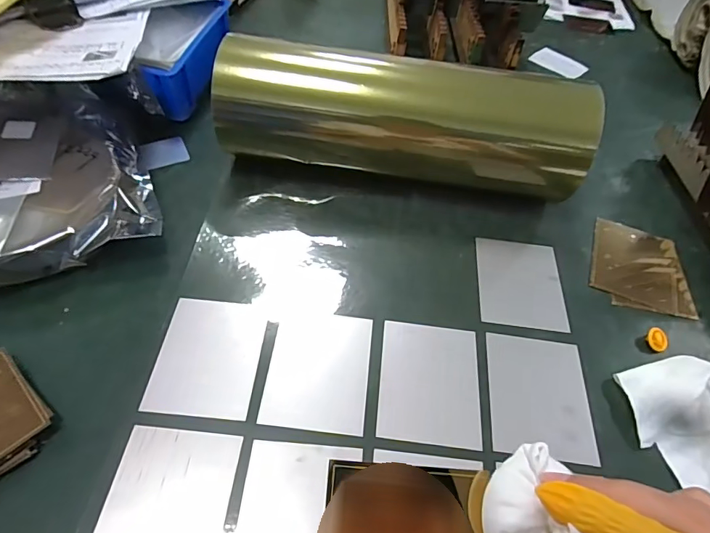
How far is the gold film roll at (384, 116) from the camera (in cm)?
45.1
